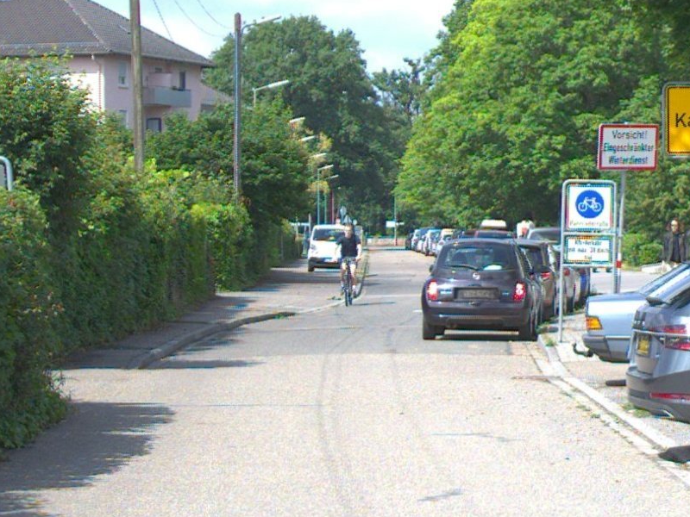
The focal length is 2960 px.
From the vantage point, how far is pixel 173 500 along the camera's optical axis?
1728 centimetres

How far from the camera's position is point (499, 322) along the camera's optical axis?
4382cm

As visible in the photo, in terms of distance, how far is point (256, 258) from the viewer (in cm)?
7784

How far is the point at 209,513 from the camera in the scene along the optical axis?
16524mm

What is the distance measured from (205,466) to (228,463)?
1.26ft

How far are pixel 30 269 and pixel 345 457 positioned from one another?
2.64 m

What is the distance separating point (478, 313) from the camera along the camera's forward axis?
43760mm

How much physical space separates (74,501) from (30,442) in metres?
3.86

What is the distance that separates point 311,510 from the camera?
661 inches

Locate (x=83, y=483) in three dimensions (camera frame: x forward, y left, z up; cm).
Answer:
(1842, 163, -140)

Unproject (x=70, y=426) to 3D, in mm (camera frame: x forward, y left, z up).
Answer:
(23182, 2155, -1303)

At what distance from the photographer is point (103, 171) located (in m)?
34.4

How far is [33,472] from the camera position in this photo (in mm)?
19080

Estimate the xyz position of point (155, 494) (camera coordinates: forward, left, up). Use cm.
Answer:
(1781, 114, -141)

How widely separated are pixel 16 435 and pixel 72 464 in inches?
36.1

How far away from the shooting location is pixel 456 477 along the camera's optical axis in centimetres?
1910
